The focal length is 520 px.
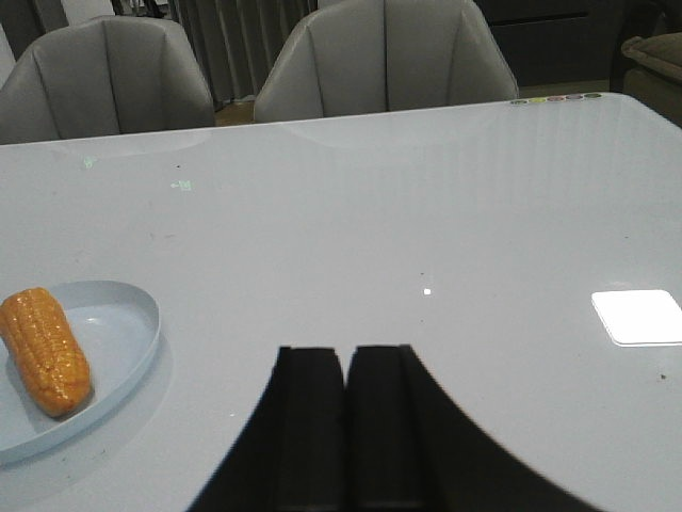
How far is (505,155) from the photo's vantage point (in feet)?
2.152

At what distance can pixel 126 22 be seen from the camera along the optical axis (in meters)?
1.126

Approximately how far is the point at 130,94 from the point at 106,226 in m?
0.672

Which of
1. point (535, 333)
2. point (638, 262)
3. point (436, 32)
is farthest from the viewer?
point (436, 32)

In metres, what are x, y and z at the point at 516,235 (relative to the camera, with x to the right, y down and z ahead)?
(0.165, -0.008, 0.487)

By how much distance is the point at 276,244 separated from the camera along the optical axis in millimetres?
519

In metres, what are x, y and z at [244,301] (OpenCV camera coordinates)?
(-0.078, 0.048, 0.440)

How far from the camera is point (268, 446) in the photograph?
0.273 ft

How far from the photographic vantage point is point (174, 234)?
56.1 centimetres

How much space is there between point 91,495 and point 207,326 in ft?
0.477

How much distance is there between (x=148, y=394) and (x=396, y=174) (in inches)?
15.39

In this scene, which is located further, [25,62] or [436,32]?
[25,62]

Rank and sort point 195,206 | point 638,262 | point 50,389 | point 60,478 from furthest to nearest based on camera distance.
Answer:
point 195,206 → point 638,262 → point 50,389 → point 60,478

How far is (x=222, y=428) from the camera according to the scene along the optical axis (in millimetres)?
326

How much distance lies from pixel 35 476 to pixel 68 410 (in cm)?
4.0

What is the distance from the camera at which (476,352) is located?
14.15 inches

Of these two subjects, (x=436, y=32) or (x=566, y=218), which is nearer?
(x=566, y=218)

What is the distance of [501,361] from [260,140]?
55.6 cm

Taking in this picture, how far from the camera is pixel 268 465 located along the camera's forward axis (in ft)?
0.258

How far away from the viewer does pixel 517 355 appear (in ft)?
1.160

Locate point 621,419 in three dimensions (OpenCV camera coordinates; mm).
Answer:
(162, 100, 301)

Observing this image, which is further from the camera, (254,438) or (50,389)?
(50,389)

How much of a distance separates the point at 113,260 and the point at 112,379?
18.1cm
